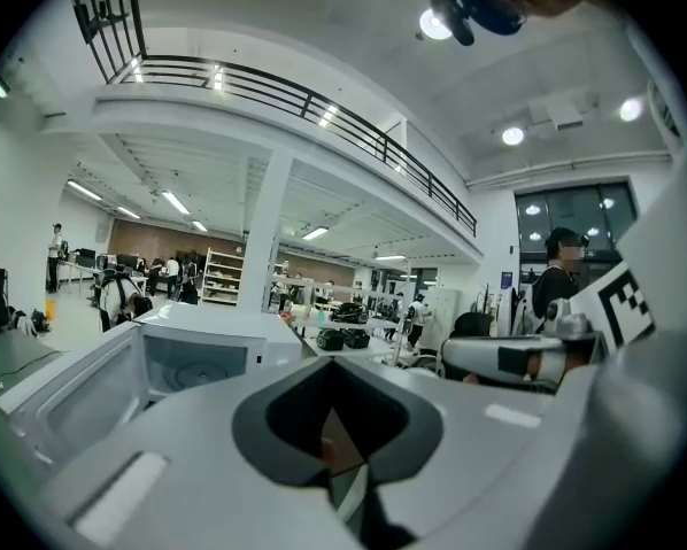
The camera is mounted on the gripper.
### Say the depth of the spot at pixel (256, 231). Report lengths in metres. Digits only.
1.3

### How far back from the lens is the spot at pixel (193, 146)? Report lengths in metres. Digits only.
1.4

### does the spot at pixel (378, 196) sit closer to the lens than the spot at pixel (336, 191) does
yes

### What depth would a depth sensor at the camera report for the spot at pixel (456, 211)? Report lengths in metres. Digits only.
3.6

### Q: distance between the spot at pixel (193, 146) and the spot at pixel (336, 191)? Report lengths in metres. Digits only.
2.0

### What is the depth separation between the spot at pixel (483, 340) and the spot at pixel (191, 201), the farther of the two? Report lengths in metres. Digits only.
2.9

